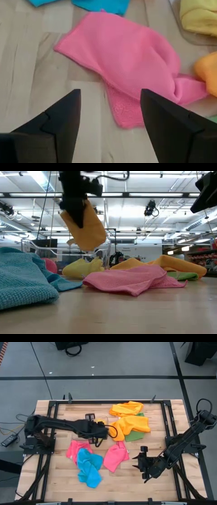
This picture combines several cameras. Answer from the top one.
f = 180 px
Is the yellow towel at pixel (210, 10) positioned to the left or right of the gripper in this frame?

right

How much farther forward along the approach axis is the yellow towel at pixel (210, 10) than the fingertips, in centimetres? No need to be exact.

22 centimetres

